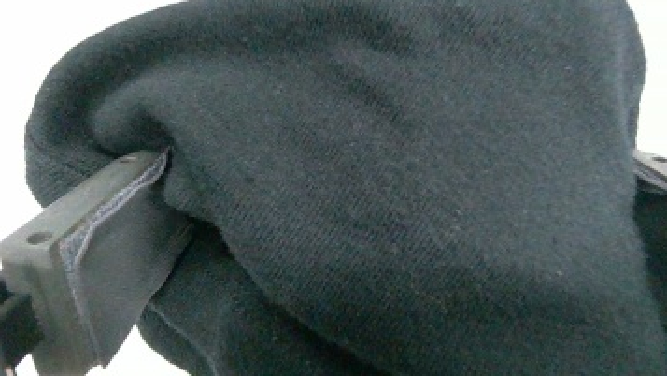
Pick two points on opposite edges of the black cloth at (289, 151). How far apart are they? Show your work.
Real size ≈ 12.7 cm
Edge pixels: (27, 151), (630, 151)
Apparent size = 630 − 27 = 603 px
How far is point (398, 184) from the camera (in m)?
0.06
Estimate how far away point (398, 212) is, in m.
0.06
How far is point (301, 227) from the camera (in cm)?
6.3
